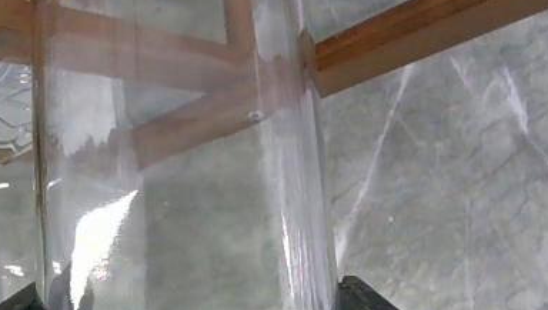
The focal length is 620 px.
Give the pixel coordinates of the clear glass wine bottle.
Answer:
(183, 199)

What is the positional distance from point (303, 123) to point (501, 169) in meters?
0.185

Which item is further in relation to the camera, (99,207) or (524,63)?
(524,63)

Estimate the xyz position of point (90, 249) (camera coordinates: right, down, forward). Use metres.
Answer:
(-0.035, 0.018, 0.116)

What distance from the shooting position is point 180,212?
0.118 meters

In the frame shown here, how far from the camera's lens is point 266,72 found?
127 mm

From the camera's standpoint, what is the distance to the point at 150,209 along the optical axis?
0.384 feet

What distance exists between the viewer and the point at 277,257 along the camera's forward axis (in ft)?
0.403

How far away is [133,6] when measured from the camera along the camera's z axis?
0.402 feet

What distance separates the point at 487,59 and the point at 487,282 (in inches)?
4.09

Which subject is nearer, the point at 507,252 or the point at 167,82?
the point at 167,82

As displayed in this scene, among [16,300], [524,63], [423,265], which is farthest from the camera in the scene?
[524,63]

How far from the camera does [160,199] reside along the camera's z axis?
118mm

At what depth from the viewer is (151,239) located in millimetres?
117

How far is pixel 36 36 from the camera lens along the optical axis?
0.126 m

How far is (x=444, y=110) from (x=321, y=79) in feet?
0.445

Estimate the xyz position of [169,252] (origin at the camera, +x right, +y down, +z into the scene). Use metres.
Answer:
(-0.020, 0.019, 0.117)

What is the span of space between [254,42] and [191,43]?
0.042 feet
